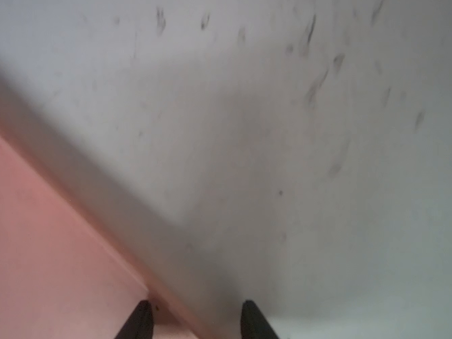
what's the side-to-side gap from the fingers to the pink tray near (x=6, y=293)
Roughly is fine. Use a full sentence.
Lining my fingers up with the pink tray near (x=6, y=293) takes a sideways move of 3 in left.
